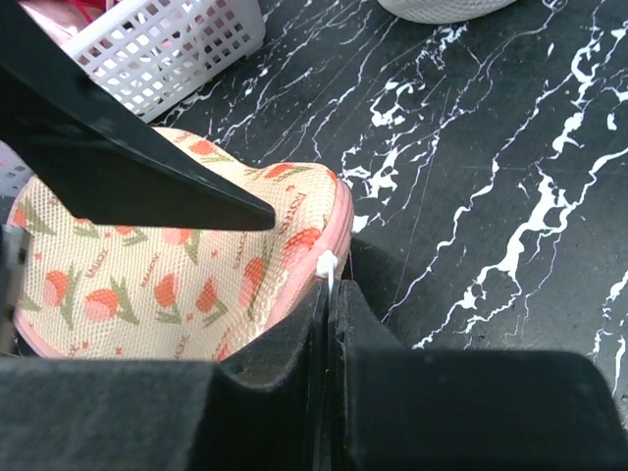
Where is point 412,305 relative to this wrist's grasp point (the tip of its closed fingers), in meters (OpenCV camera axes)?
(0.049, 0.021, 0.085)

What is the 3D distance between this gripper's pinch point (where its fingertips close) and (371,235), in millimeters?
120

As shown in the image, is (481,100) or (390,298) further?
(481,100)

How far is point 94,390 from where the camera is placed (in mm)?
33

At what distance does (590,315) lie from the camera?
0.19 meters

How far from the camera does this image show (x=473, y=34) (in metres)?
0.29

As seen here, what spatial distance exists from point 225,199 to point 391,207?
135mm

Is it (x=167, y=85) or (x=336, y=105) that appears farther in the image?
(x=167, y=85)

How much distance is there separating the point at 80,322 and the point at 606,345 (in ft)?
0.84

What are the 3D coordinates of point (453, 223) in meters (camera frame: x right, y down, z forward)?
(0.082, -0.007, 0.244)

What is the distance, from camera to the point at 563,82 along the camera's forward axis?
24.9cm

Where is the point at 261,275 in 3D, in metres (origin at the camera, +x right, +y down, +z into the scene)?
(-0.021, 0.017, 0.180)

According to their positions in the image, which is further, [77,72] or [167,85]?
[167,85]

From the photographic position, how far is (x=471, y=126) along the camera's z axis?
26.5cm

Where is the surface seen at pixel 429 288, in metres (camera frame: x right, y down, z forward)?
(0.065, 0.030, 0.234)

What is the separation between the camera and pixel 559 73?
0.25 meters

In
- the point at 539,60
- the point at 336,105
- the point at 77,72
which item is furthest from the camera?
the point at 336,105

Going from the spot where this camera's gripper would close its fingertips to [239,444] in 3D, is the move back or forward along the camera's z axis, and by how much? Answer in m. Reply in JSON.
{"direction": "back", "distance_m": 0.104}

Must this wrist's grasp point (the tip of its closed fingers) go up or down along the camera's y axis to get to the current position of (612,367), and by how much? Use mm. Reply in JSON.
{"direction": "down", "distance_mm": 42}

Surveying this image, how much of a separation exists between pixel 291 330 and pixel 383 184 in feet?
0.64

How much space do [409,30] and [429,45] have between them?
0.03 meters

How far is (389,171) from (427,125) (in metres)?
0.04

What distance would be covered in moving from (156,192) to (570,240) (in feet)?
0.65

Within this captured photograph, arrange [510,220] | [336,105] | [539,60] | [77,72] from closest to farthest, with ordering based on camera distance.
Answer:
[77,72]
[510,220]
[539,60]
[336,105]

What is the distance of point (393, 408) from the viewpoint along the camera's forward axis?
33 millimetres

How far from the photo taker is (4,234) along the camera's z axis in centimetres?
15.3

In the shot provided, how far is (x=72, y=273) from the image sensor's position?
9.15 inches
